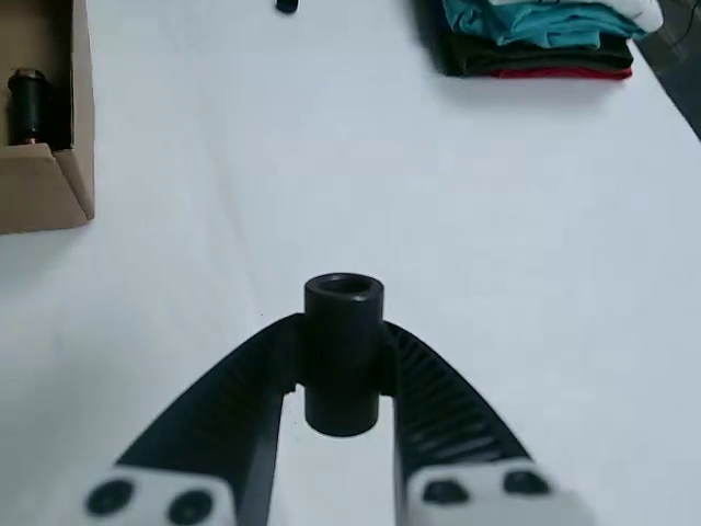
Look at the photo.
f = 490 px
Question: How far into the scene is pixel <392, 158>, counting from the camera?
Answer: 33.4 centimetres

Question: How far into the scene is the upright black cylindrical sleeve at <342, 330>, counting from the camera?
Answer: 12.1 centimetres

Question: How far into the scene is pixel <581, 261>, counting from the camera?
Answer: 33.1 centimetres

